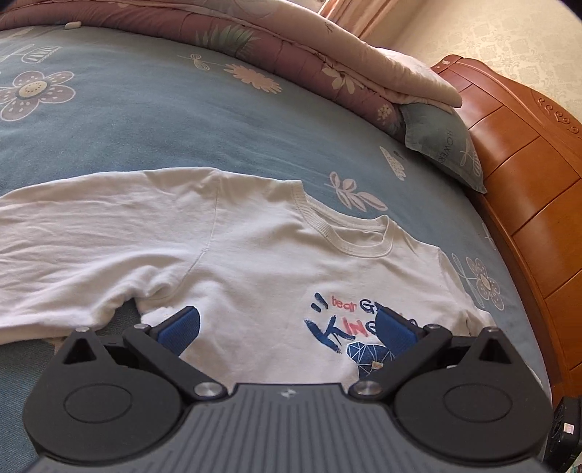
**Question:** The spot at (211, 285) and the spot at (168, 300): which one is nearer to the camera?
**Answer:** the spot at (168, 300)

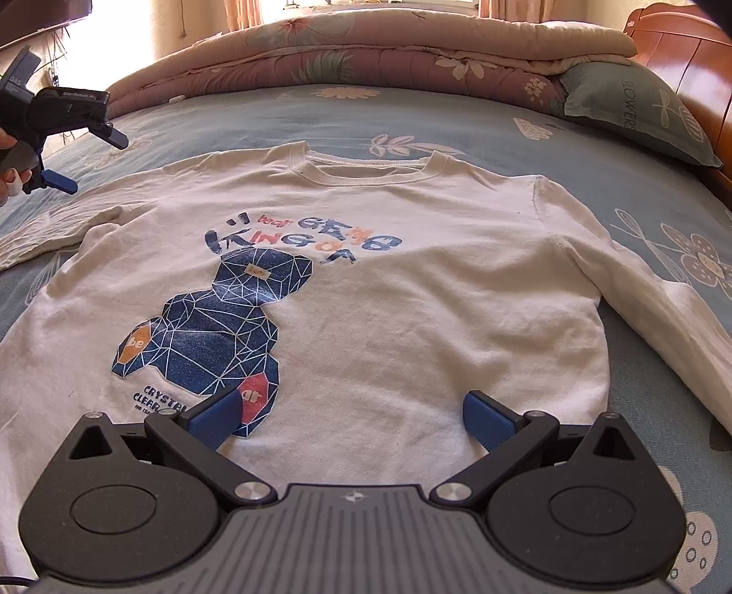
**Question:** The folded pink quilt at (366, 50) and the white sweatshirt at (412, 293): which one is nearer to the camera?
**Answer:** the white sweatshirt

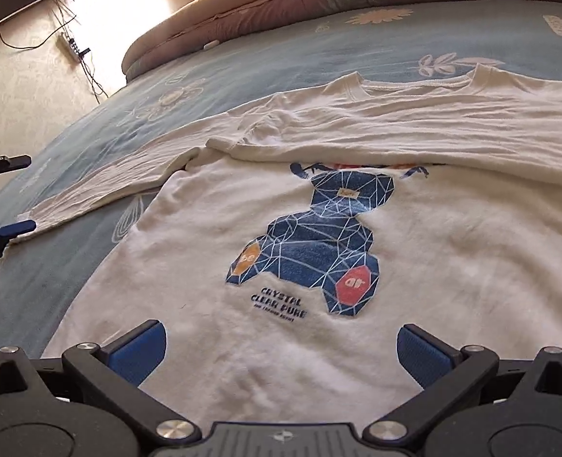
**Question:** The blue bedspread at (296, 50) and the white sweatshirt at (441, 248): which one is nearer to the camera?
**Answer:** the white sweatshirt

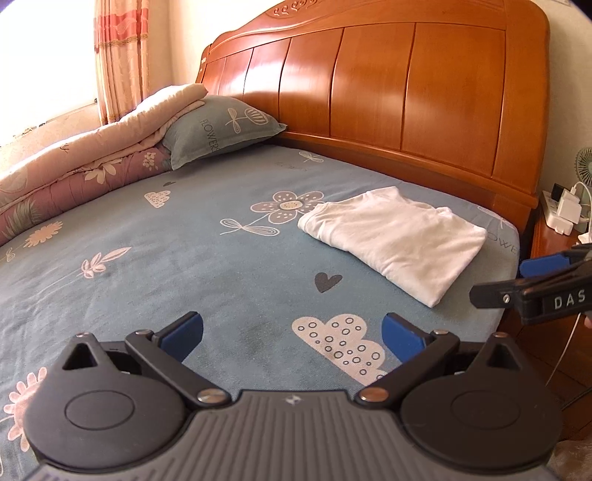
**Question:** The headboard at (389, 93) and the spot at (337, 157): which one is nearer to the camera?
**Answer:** the headboard at (389, 93)

